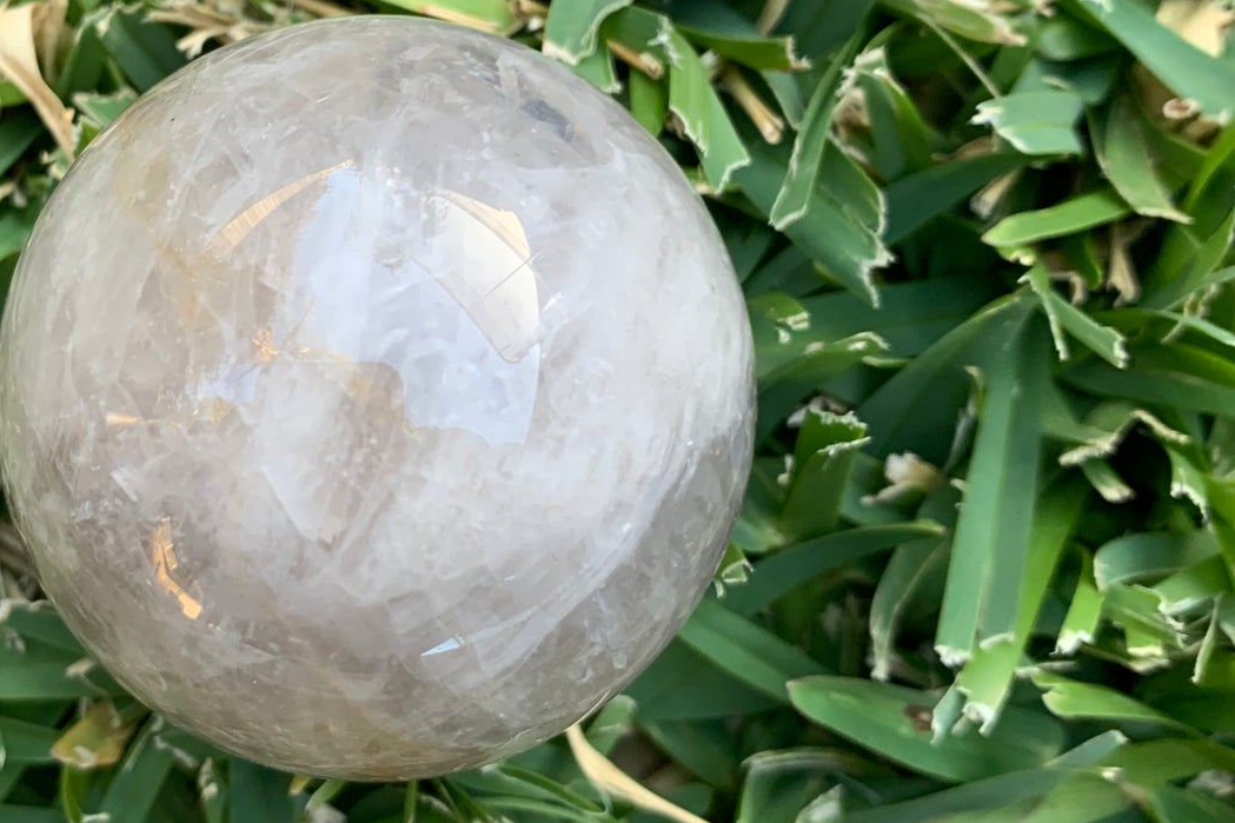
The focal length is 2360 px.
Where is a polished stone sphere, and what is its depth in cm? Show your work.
Location: (376, 399)
Endpoints: (260, 38), (492, 752)
Apparent size = sqrt((492 - 260)^2 + (752 - 38)^2) = 751 px
Real size: about 6.0 cm
Depth = focal length * real size / apparent size = 2360 * 6.0 / 751 = 18.9 cm
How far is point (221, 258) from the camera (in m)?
0.186
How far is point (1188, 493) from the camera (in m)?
0.232
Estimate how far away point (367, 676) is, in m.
0.188
